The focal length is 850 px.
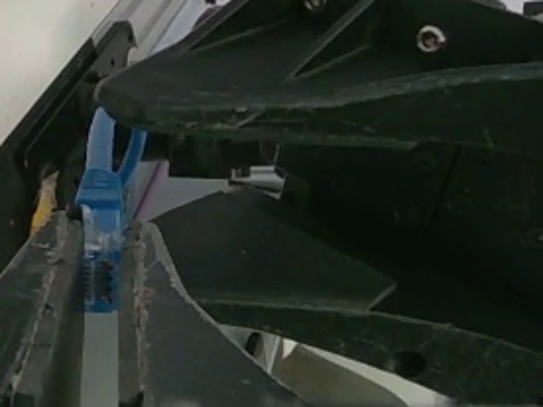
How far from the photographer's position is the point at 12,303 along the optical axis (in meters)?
0.10

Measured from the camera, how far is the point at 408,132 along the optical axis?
0.17 m

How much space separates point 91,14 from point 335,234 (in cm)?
45.4

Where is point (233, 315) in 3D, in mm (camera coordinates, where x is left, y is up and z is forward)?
(9, -24, 184)

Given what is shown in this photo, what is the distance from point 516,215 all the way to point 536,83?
0.143 feet

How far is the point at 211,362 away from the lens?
0.09m

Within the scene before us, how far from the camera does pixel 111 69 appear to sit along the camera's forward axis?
63.2 cm

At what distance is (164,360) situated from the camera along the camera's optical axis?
0.277 ft

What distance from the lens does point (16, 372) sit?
0.08 metres

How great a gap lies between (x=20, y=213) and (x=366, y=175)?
0.35m

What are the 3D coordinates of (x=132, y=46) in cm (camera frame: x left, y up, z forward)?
(11.2, 12.7, 67.1)

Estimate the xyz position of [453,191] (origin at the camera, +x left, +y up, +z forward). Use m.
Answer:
(-0.042, 0.003, 0.212)

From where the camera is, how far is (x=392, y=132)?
172mm

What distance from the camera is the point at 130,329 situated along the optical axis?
95 mm

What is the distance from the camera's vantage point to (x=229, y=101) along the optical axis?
163 millimetres
